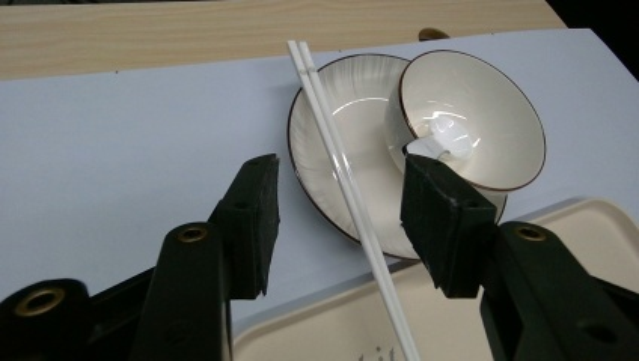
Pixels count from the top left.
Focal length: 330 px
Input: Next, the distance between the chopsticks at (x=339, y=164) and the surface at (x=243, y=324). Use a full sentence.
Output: The segment joining the chopsticks at (x=339, y=164) and the surface at (x=243, y=324) has a length of 12.0 cm.
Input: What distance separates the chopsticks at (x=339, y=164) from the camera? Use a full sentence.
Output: From the lens, the chopsticks at (x=339, y=164) is about 22.6 cm away.
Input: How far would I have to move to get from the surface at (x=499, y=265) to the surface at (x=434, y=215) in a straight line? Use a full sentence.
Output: Measured in 3D, the distance from the surface at (x=499, y=265) to the surface at (x=434, y=215) is 2.1 cm.
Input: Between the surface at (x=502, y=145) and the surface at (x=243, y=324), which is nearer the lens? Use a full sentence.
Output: For the surface at (x=243, y=324) versus the surface at (x=502, y=145), closer to the camera is the surface at (x=243, y=324).
